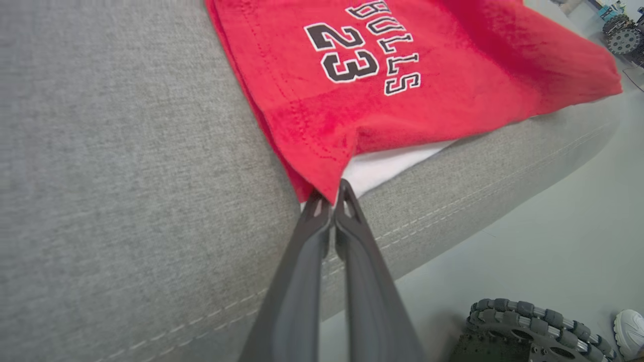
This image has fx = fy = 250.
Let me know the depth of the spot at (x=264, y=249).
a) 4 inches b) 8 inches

a

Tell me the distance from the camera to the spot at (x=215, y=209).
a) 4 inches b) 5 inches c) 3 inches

a

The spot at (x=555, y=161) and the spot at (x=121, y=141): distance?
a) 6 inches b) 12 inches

b

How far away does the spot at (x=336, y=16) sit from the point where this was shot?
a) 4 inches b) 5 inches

b

